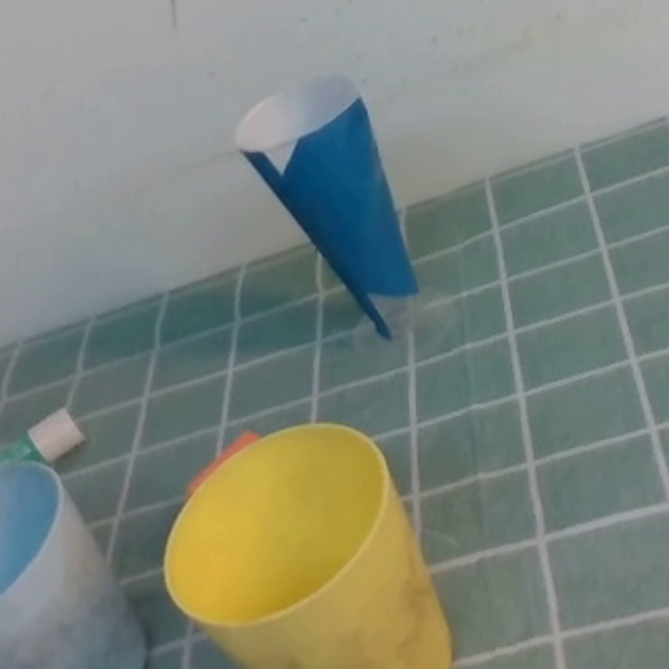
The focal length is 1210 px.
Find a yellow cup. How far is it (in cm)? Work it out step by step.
Position in the image: (308, 567)
Edge pixels: (202, 626), (418, 545)
Span in the image = sqrt((418 - 202)**2 + (626 - 545)**2) = 231 px
Physical span ~ 7.3 cm
Distance from the camera = focal length * physical span / span in the image = 1210 * 7.3 / 231 = 38.2 cm
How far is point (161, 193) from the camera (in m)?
0.644
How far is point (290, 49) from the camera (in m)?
0.595
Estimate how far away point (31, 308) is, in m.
0.688
